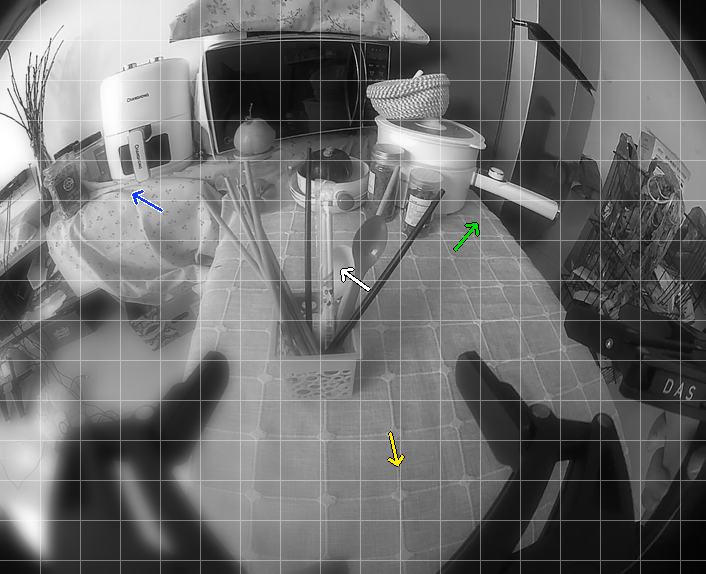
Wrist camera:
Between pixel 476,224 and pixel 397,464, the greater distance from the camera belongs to pixel 476,224.
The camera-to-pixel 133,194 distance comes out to 457 millimeters.
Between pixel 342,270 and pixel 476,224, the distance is 426 millimeters.
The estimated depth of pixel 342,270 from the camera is 238 millimeters.
